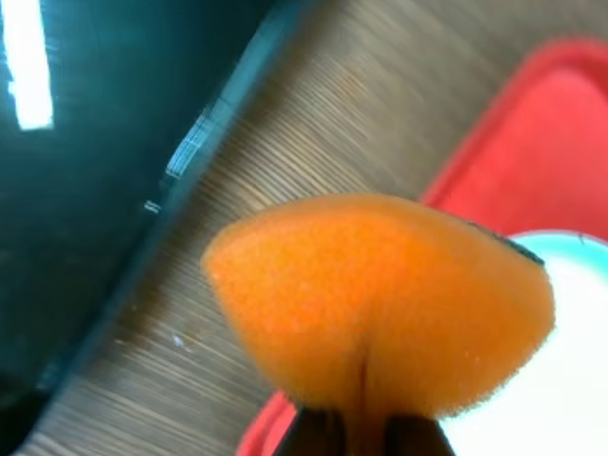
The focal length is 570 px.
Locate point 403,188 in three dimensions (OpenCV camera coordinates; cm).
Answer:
(4.9, -1.9, 27.5)

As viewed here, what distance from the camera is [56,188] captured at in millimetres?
242

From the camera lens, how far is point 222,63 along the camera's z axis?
0.251 metres

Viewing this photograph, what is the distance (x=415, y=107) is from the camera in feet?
0.896

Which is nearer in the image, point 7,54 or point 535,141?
point 7,54

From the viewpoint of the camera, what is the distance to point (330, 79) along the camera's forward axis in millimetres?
264

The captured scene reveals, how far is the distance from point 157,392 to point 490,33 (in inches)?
9.26

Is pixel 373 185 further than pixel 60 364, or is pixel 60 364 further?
pixel 373 185

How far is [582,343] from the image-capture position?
0.296 meters

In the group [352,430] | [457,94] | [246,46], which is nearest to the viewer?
[352,430]

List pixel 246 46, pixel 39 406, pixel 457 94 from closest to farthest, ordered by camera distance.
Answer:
pixel 39 406 → pixel 246 46 → pixel 457 94

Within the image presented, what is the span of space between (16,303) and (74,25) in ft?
0.380

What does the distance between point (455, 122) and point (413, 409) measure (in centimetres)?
22.2

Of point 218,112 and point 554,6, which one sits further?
point 554,6

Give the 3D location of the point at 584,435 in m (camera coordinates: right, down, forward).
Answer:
(0.155, 0.115, 0.301)

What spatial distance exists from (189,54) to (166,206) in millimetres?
66

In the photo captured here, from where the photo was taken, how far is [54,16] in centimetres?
23.7

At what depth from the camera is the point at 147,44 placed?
24.4 centimetres

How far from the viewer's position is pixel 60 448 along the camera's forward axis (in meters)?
0.254

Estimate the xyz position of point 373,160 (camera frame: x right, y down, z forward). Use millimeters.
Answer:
(34, -33, 271)

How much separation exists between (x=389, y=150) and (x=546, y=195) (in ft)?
0.297

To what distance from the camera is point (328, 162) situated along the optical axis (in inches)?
10.50

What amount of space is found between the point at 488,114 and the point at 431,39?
47 millimetres
